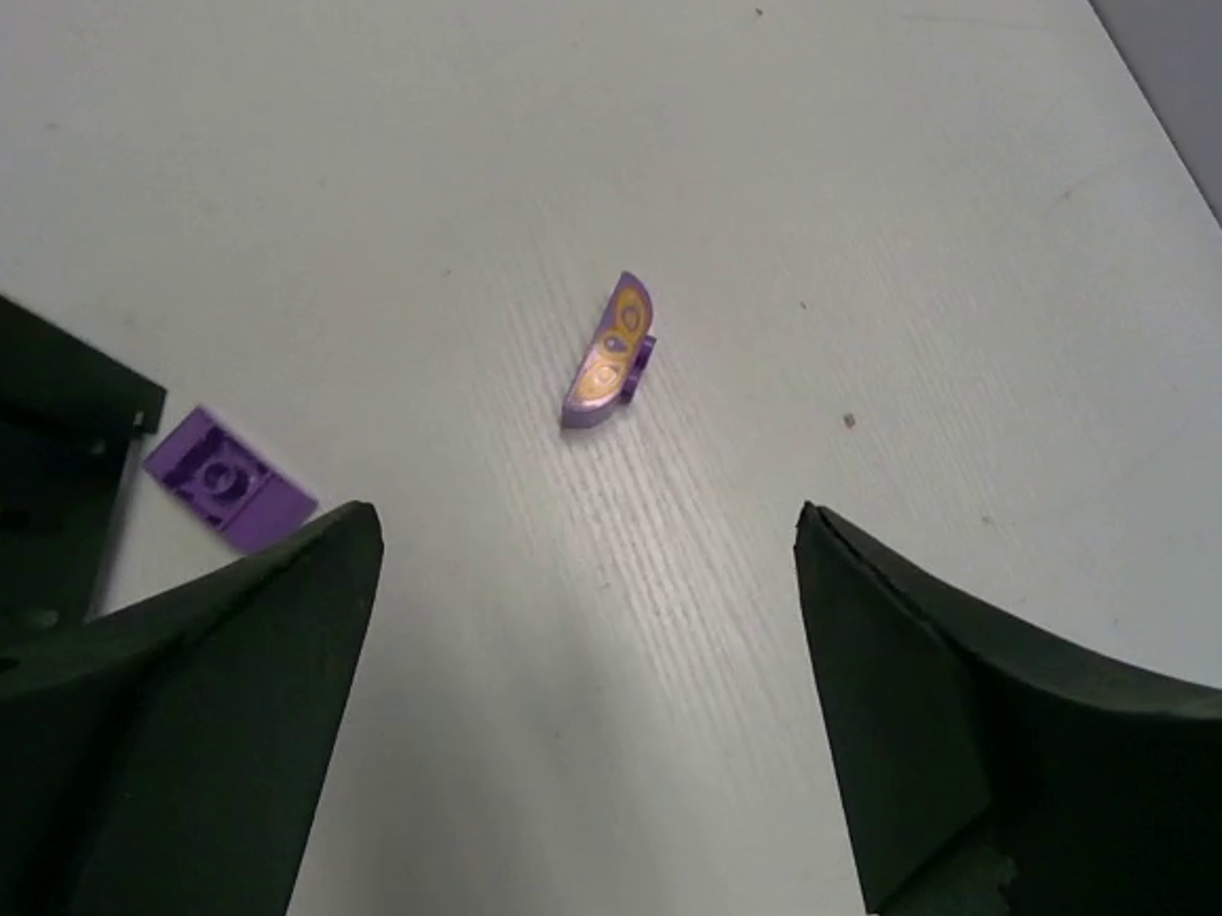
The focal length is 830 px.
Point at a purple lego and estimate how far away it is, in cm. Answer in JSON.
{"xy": [201, 463], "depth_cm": 32.2}
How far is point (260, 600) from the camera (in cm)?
10.2
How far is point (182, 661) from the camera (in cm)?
8.4
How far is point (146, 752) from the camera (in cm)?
7.8
